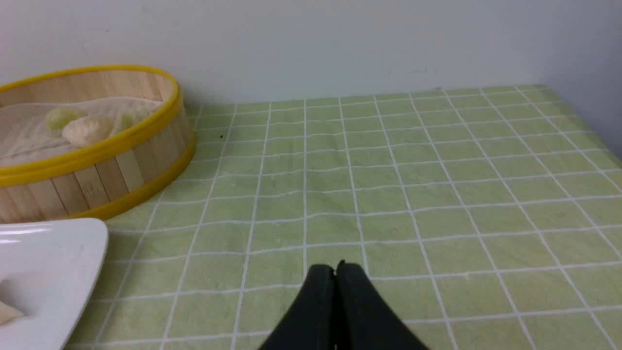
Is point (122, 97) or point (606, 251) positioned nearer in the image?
point (606, 251)

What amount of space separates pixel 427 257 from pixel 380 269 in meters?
0.038

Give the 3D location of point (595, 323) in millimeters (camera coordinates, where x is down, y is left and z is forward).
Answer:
(89, -174, 280)

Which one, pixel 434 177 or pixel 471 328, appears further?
pixel 434 177

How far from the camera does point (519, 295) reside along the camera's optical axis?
0.303 m

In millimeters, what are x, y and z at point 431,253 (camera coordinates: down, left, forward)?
(55, -86, 344)

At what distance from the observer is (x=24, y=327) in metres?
0.305

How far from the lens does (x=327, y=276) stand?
4.17 inches

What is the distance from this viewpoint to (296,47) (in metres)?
0.575

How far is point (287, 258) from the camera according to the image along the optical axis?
0.351m

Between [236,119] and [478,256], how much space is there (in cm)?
36.0

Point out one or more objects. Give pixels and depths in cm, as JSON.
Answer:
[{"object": "basket", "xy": [97, 180], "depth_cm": 39.3}, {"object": "plate", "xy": [44, 263], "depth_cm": 35.6}]

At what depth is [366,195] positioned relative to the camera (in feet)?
1.359

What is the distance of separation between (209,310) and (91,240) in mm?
124

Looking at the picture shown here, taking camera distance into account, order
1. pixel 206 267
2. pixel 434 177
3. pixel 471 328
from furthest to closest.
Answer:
pixel 434 177
pixel 206 267
pixel 471 328

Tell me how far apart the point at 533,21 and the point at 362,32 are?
0.212 m

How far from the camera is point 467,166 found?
1.450 ft

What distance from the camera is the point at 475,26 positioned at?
21.88 inches
